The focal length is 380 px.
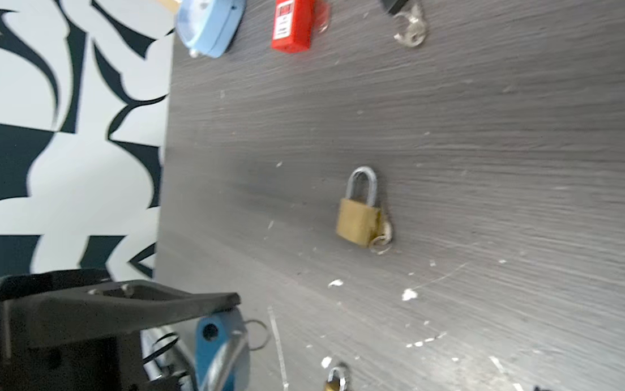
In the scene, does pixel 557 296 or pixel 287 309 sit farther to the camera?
pixel 287 309

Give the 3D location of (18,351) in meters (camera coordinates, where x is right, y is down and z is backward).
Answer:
(-0.120, 0.060, -0.172)

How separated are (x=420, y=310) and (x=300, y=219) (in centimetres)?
14.7

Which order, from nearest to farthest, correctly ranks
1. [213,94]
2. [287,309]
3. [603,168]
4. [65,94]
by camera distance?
1. [603,168]
2. [287,309]
3. [213,94]
4. [65,94]

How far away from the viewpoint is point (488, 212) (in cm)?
19.9

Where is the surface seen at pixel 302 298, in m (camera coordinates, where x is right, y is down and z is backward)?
(-0.007, 0.086, -0.340)

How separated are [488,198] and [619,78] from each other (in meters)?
0.078

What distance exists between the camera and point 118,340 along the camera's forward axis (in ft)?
0.692

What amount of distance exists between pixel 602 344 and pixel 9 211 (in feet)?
2.617

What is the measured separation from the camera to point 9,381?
0.561 ft

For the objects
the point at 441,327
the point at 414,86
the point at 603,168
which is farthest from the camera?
the point at 414,86

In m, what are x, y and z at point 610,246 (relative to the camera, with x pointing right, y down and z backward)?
(0.129, 0.021, -0.152)

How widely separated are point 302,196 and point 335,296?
92mm

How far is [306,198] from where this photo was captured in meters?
0.342

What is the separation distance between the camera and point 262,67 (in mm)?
426

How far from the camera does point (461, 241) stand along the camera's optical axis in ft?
0.697

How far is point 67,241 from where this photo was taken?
0.714 meters

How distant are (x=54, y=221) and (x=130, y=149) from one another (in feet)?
0.544

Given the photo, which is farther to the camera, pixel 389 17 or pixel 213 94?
pixel 213 94

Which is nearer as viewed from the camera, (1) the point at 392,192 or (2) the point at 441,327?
(2) the point at 441,327

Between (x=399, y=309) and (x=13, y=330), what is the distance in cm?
19.8

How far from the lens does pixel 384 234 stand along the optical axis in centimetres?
26.0

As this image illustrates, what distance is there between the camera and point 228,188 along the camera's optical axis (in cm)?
48.0
